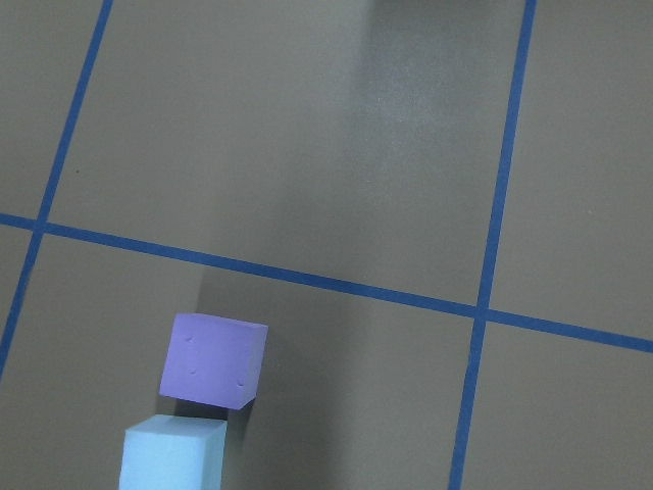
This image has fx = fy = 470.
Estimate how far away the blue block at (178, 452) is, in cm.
36.8
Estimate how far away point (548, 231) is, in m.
0.407
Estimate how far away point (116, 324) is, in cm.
41.5
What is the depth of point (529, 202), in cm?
41.1
